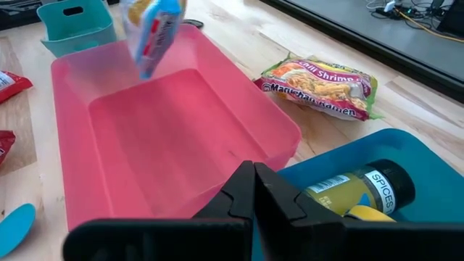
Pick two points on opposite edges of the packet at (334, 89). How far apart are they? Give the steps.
Real size ≈ 13.4 cm
Edges: (270, 68), (372, 102)
Size in pixels = √((372 - 270)² + (102 - 68)²) = 108 px
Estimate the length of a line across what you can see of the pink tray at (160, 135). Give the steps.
Real size ≈ 20.0 cm
Edges: (59, 135), (281, 111)
Size in pixels = √((281 - 59)² + (135 - 111)²) = 223 px
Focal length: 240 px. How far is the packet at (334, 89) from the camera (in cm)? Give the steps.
Distance from the camera = focal length × real size / size in pixels = 240 × 13.4 / 108 = 29.8 cm
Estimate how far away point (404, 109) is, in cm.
31.5
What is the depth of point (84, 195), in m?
0.19
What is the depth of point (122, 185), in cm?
24.8
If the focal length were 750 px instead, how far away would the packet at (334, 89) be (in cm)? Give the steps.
Distance from the camera = focal length × real size / size in pixels = 750 × 13.4 / 108 = 93.1 cm
